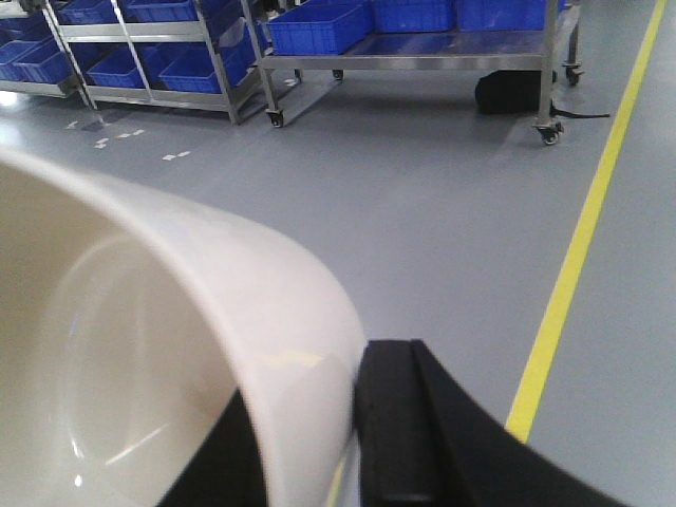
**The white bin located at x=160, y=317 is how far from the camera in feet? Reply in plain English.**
It's roughly 0.5 ft from the lens.

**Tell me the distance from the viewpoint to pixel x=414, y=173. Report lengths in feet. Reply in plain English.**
Its depth is about 7.2 ft.

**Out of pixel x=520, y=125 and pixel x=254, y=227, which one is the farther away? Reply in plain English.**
Looks like pixel x=520, y=125.

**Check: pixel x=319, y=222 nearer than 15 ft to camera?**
Yep

